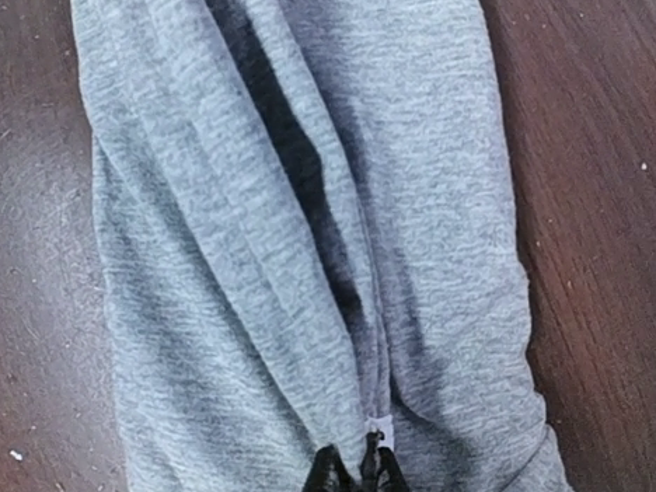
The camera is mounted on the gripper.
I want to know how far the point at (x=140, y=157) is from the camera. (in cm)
9.9
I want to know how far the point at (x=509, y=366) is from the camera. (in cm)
10.4
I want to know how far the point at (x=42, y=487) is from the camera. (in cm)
12.4
